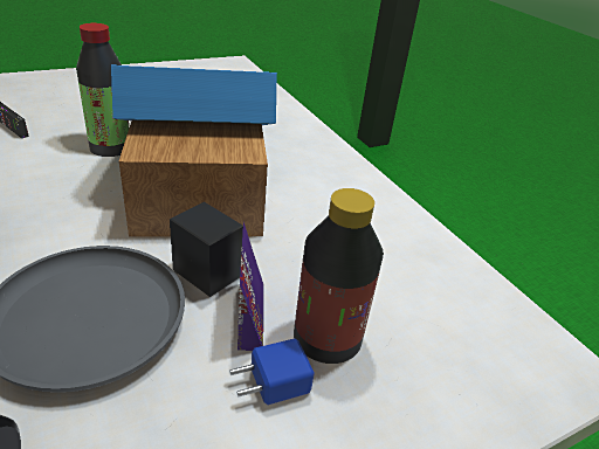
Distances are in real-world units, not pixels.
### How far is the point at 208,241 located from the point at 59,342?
13.6 centimeters

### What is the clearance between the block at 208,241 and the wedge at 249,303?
0.6 centimeters

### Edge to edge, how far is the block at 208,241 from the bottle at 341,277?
7.2 centimeters

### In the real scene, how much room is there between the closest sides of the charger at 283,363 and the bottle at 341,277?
0.9 centimeters

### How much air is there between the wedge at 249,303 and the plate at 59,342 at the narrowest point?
4.4 centimeters

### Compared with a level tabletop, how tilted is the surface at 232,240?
89 degrees

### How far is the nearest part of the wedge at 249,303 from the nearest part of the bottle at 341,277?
2.5 centimeters

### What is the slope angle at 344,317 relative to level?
90 degrees

